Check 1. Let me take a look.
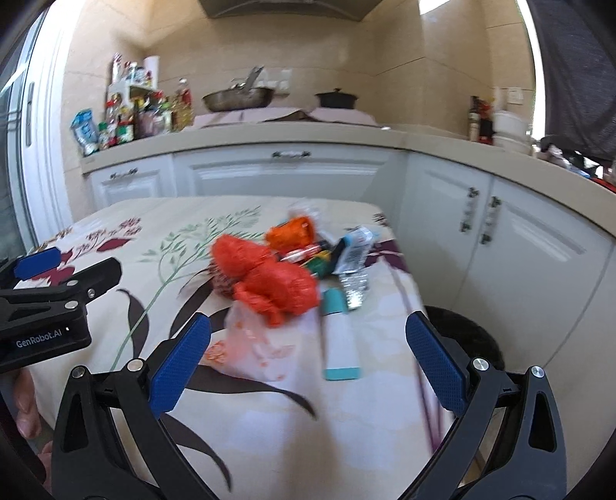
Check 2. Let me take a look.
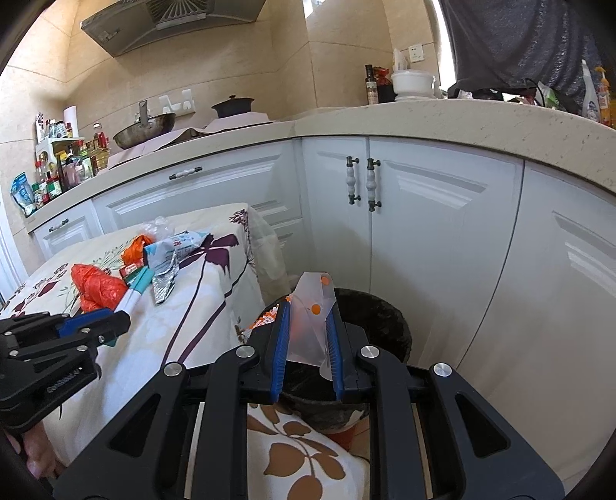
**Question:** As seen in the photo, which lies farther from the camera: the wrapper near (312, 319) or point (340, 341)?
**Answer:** the wrapper near (312, 319)

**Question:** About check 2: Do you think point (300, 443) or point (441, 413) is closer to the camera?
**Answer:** point (441, 413)

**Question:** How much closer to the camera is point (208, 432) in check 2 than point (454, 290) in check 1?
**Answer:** 53.9 cm

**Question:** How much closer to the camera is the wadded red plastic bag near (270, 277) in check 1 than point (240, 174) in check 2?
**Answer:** 59.5 cm

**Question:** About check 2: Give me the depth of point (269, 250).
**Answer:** 58.7 cm

